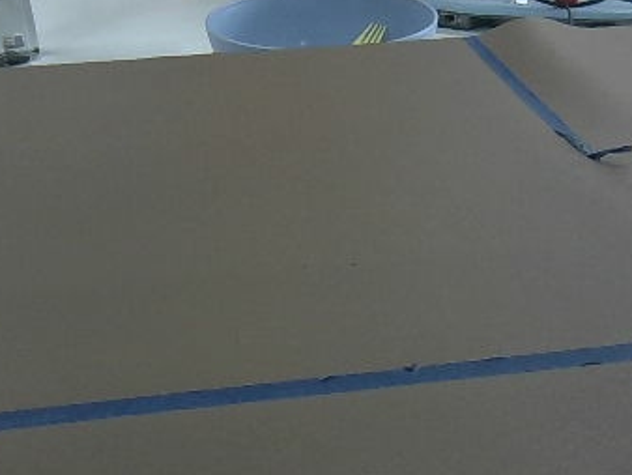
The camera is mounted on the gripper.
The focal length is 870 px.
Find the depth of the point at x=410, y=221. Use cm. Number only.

41.4

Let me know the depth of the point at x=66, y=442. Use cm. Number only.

28.6

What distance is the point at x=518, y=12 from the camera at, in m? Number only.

1.017

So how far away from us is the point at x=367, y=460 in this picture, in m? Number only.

0.273

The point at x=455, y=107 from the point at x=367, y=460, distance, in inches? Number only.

12.4

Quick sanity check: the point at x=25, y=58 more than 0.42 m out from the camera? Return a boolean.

true

